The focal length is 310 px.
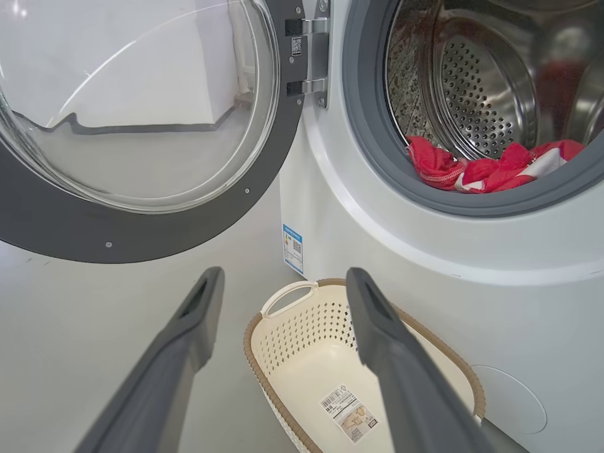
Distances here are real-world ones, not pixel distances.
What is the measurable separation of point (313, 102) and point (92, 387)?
0.641 metres

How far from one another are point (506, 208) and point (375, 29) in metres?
0.291

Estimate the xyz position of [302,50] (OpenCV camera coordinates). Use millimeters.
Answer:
(-1, -248, 453)

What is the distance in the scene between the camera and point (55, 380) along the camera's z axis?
0.509 metres

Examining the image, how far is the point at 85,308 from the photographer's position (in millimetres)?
668

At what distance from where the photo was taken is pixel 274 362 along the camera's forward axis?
53.5 cm

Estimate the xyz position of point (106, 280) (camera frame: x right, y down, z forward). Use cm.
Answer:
(-51.1, 13.9, 74.9)

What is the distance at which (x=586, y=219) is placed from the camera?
31.2 centimetres

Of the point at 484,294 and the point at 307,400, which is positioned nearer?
the point at 484,294

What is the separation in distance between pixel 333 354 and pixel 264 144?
16.09 inches

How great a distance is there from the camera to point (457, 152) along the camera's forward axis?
0.755 metres

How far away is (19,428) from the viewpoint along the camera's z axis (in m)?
0.433

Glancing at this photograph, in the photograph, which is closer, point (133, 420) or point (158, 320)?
point (133, 420)

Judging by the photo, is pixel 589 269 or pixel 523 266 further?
pixel 523 266

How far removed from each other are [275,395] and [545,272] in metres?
0.341

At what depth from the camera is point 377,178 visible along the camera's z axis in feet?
1.606

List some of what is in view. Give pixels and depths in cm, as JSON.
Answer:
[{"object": "small blue label", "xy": [293, 248], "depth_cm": 71.7}, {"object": "drum", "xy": [477, 95], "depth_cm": 70.0}]

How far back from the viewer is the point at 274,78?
1.457 ft
